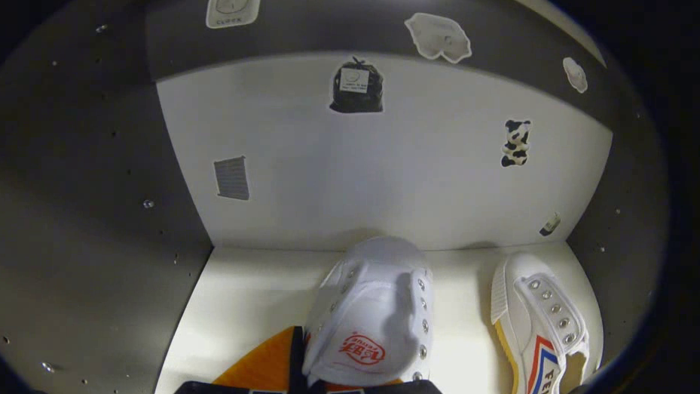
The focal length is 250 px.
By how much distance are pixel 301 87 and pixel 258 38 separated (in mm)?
52

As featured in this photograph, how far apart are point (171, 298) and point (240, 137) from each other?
16.3 cm

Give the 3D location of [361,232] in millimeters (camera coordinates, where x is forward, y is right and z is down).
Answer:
(236, 12, 40)

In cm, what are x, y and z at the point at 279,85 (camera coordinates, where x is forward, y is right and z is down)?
(14.5, -4.5, -8.8)

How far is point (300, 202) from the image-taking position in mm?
209

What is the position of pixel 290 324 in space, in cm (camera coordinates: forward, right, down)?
(17.2, -4.6, 12.1)

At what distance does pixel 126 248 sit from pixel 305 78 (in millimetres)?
176

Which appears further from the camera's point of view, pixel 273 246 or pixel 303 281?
pixel 273 246

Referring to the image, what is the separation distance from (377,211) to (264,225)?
0.362 ft

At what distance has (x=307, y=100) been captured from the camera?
0.505 feet

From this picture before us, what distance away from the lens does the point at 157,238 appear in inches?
5.41

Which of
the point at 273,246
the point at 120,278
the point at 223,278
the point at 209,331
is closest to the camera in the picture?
the point at 120,278

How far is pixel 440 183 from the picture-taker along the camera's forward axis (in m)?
0.20

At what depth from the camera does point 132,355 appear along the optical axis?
0.244ft

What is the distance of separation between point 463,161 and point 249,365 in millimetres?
215

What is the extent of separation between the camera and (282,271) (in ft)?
0.73

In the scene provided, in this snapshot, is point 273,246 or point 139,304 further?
point 273,246

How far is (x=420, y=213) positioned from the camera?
0.726 feet

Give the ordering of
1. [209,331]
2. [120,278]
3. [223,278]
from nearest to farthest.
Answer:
1. [120,278]
2. [209,331]
3. [223,278]

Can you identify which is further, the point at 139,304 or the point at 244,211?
the point at 244,211

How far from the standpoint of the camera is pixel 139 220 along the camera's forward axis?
0.384 feet

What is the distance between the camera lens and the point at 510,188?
203mm
